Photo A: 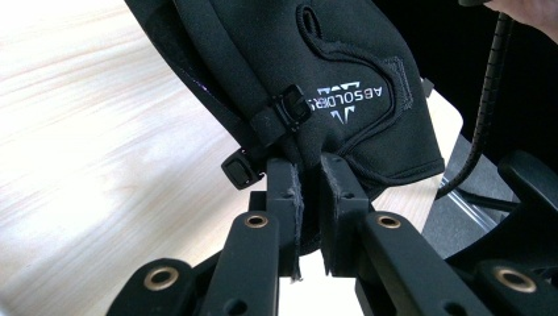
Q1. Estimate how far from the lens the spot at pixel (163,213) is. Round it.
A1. 9 in

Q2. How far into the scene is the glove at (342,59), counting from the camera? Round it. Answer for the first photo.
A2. 5 in

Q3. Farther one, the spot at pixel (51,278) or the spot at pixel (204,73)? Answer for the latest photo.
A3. the spot at pixel (51,278)

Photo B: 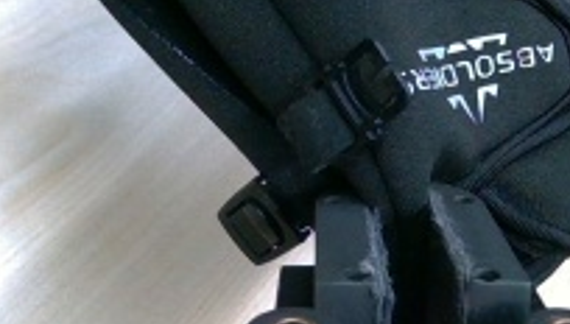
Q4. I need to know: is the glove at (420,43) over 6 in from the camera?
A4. no

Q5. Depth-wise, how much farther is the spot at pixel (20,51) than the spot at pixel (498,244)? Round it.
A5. 5 in

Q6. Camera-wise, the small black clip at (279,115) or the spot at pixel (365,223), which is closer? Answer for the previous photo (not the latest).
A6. the spot at pixel (365,223)

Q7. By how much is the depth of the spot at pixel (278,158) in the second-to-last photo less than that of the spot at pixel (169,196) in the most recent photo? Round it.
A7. 4 in

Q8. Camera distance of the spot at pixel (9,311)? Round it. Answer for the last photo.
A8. 7 in

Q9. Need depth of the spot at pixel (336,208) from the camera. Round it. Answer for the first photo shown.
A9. 3 in

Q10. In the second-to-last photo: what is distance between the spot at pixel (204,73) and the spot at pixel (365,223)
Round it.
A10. 3 in

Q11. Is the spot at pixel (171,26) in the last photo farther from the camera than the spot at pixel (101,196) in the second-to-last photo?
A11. no

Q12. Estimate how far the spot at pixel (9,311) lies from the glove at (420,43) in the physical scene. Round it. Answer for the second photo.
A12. 6 in

